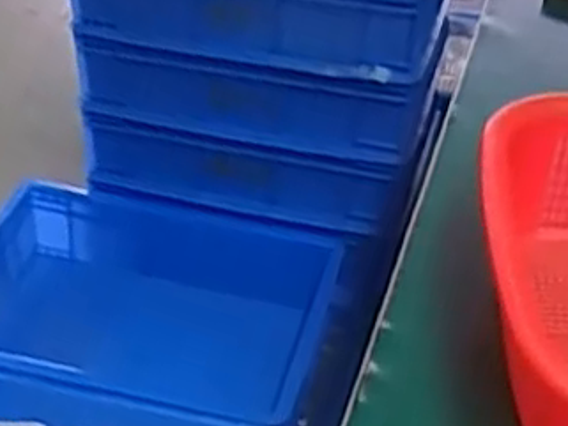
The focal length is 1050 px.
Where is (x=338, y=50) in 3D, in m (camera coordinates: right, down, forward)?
(0.056, -0.169, 1.100)

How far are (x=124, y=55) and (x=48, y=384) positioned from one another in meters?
0.390

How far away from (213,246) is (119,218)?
0.122m

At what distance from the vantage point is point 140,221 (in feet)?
4.129

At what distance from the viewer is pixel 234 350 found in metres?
1.250

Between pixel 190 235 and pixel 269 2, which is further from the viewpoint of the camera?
pixel 190 235

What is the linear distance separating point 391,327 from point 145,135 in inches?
31.87

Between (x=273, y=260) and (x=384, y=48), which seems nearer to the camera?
(x=384, y=48)

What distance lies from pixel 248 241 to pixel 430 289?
74.4 cm

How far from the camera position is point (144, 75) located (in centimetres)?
119.4

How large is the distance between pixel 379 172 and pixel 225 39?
0.227 m

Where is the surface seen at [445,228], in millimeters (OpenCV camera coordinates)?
(79, 8, 526)

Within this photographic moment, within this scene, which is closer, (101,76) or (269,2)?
(269,2)

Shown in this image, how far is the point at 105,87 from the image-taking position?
1.221 meters

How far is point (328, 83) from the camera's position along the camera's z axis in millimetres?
1123

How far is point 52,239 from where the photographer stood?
1275 millimetres

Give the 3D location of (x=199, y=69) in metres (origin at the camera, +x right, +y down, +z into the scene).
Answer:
(-0.095, -0.159, 1.160)

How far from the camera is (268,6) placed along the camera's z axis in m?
1.096

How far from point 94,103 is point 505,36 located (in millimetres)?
662

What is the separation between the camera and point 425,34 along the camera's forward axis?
108.1 cm

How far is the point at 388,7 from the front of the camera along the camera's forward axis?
1.073 metres
